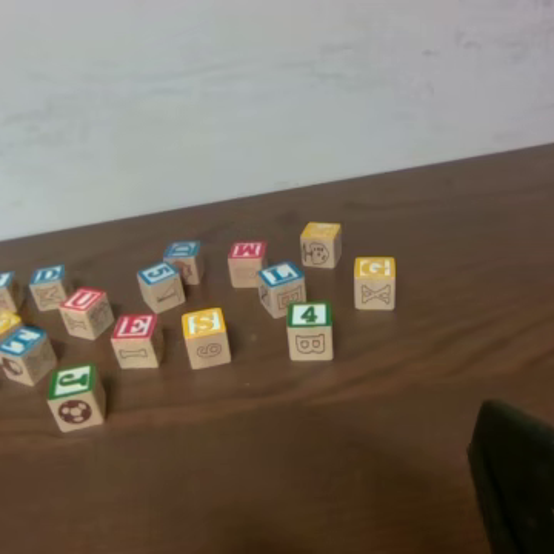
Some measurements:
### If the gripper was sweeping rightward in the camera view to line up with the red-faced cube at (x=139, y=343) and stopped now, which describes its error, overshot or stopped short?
overshot

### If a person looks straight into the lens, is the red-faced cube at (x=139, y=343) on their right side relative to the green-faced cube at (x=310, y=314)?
yes

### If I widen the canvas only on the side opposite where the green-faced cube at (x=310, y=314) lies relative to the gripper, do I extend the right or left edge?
left

